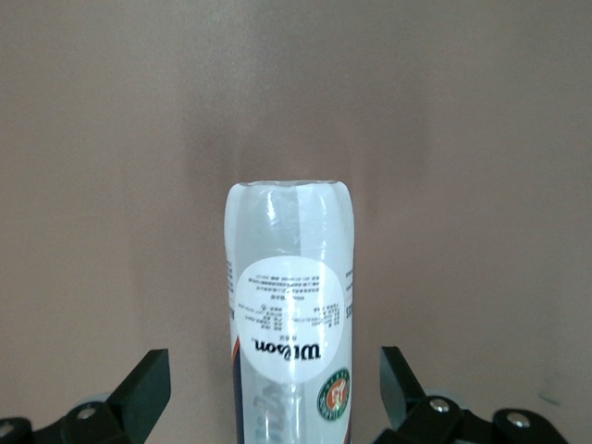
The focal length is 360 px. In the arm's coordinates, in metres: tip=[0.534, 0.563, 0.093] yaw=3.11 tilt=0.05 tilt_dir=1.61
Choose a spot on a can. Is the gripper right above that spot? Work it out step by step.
Can: at (289, 333)
Spot straight below the gripper: (274, 353)
Error right in the picture ≈ 0.008 m
Error up in the picture ≈ 0.014 m
Picture right, in the arm's axes = (cos(yaw), sin(yaw)) = (cos(3.11), sin(3.11)) = (-1.000, 0.032)
Picture up, in the arm's axes = (-sin(yaw), cos(yaw)) = (-0.032, -1.000)
Move = error right × picture right + error up × picture up = 0.008 × (-1.000, 0.032) + 0.014 × (-0.032, -1.000) = (-0.008, -0.014) m
New position = tip + move = (0.534, 0.563) + (-0.008, -0.014) = (0.526, 0.549) m
Distance to move = √((-0.008)² + (-0.014)²) = 0.016 m
Lined up (within 0.02 m)? 0.016 < 0.02, so yes
